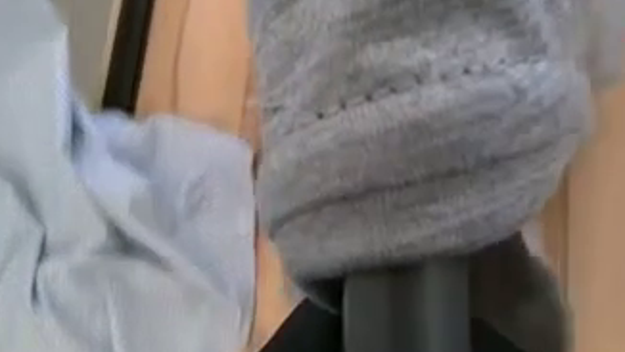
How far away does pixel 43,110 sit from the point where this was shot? 41.8 centimeters
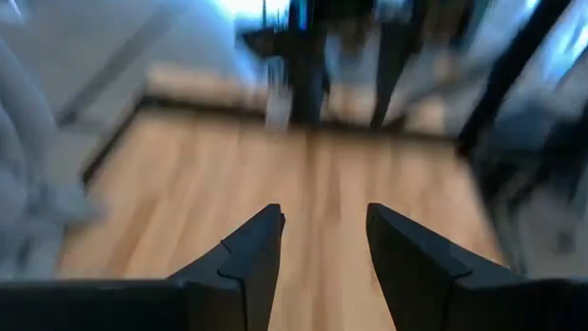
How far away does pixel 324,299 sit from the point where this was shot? 46.2 centimeters
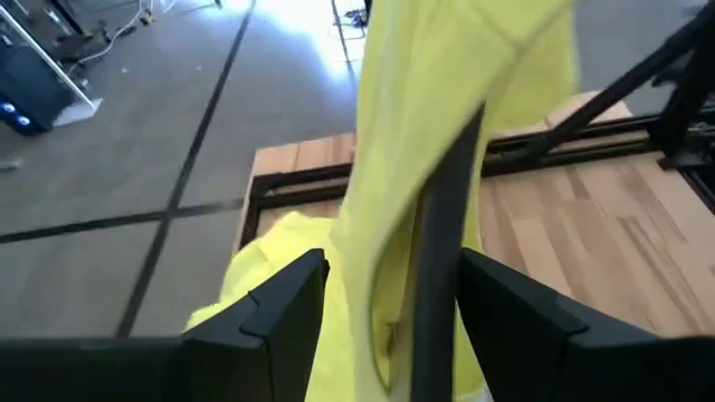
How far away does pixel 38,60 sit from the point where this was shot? 284.3 centimeters
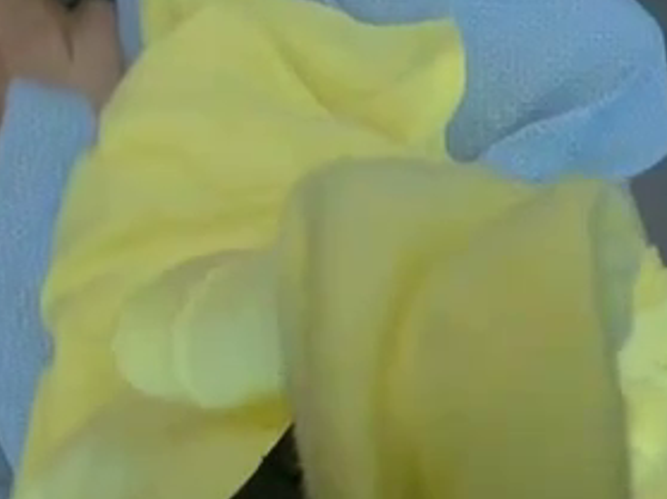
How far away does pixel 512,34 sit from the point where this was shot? 47.1 centimeters
